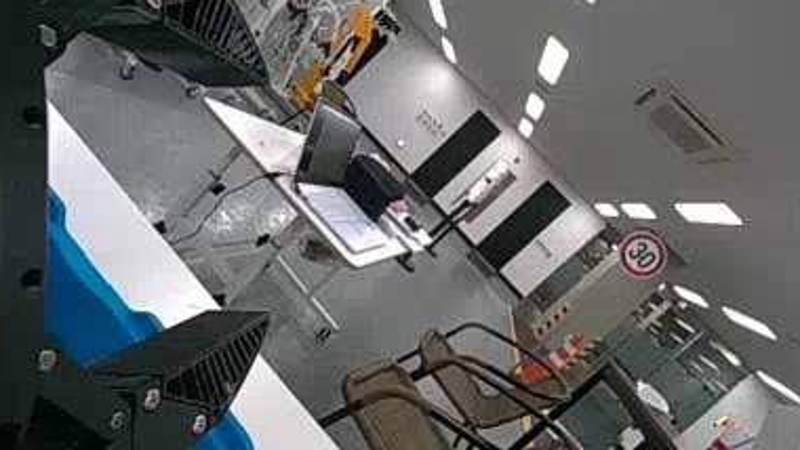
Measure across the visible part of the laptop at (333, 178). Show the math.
Real size ≈ 39.0 cm
Opposite edges: (315, 105), (352, 250)
Apparent size = sqrt((352 - 315)^2 + (250 - 105)^2) = 150 px
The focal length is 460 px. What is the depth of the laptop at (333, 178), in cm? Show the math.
Distance from the camera = focal length * real size / apparent size = 460 * 39.0 / 150 = 119.6 cm
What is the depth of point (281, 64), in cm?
534.1
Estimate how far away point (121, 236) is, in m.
0.435
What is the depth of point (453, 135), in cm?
853.4
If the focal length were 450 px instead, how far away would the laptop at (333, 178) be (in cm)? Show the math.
Distance from the camera = focal length * real size / apparent size = 450 * 39.0 / 150 = 117.0 cm
